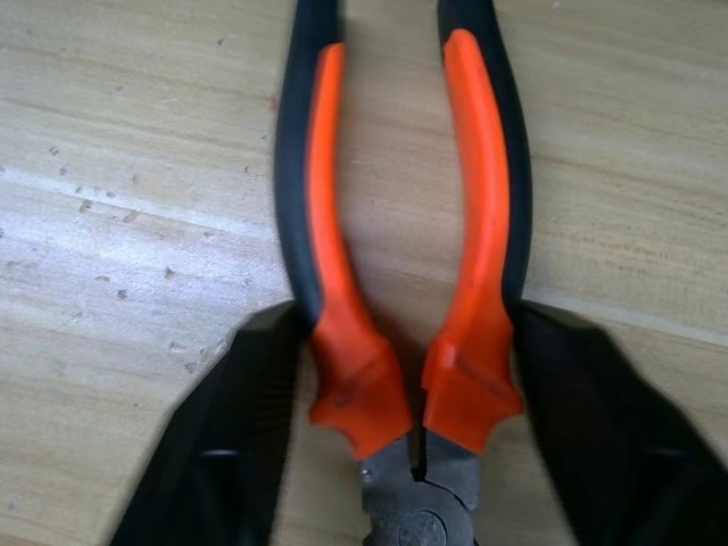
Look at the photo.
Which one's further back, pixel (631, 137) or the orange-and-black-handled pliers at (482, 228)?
Pixel (631, 137)
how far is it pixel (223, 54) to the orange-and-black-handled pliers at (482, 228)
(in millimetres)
78 millimeters
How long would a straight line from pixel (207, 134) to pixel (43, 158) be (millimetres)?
40 millimeters
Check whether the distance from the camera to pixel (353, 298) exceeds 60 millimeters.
Yes
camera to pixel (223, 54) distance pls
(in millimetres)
112 millimeters
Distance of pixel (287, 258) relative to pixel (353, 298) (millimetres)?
16 millimeters
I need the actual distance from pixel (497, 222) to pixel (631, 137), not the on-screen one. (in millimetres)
53 millimeters
